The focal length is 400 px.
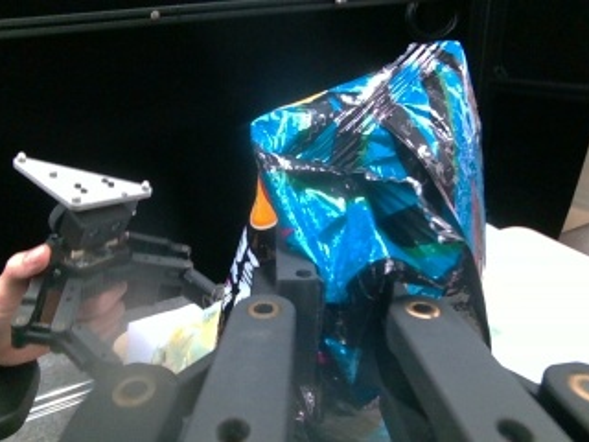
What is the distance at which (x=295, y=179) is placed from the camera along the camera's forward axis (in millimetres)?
98

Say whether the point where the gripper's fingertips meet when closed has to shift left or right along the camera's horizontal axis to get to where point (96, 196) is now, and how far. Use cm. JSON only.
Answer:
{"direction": "left", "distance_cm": 14.4}

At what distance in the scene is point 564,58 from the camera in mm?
1126

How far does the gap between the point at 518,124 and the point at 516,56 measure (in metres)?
0.210

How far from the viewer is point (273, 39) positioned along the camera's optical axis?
112.9 centimetres

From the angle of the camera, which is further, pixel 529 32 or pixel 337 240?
pixel 529 32

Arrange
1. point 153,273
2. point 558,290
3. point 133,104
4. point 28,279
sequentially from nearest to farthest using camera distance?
point 28,279 < point 153,273 < point 558,290 < point 133,104

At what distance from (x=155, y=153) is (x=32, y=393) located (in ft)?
2.825

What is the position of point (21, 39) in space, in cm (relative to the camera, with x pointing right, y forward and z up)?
(-62.4, 88.5, 41.4)

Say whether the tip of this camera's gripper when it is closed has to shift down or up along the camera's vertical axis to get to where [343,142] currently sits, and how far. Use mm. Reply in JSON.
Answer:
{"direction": "up", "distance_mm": 28}

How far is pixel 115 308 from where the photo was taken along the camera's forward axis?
305 millimetres

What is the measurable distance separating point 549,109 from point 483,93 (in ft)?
0.733

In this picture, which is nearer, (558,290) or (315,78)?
(558,290)

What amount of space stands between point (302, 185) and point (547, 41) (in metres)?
1.376

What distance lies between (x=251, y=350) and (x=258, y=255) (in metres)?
0.045

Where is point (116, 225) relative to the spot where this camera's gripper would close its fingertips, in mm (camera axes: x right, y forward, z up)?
(-139, 182, 5)

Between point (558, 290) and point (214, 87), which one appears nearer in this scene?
point (558, 290)

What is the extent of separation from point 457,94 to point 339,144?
0.128 ft

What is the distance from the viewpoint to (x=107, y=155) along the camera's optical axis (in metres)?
1.042

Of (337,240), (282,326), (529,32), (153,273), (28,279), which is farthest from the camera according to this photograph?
(529,32)

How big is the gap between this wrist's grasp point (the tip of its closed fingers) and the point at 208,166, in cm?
110.1

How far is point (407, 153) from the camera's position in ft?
0.301

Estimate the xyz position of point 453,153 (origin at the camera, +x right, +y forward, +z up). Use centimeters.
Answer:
(3.8, 9.6, 1.6)

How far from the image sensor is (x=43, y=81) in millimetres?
928

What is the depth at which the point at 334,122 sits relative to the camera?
10.4cm

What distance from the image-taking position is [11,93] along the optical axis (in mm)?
911

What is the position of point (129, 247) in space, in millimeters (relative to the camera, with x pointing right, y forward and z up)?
(-132, 316, -21)
